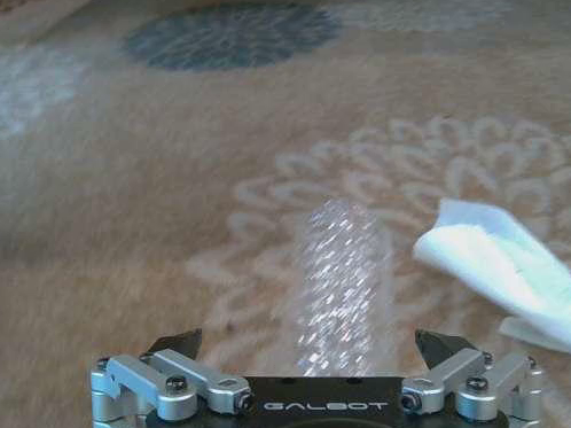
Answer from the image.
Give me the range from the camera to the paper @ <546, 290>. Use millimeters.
Its depth is about 269mm.
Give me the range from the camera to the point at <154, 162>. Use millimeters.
Its depth is about 461mm.
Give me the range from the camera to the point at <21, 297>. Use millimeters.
Its depth is about 324mm.
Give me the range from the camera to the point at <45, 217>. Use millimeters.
Its depth is about 399mm.
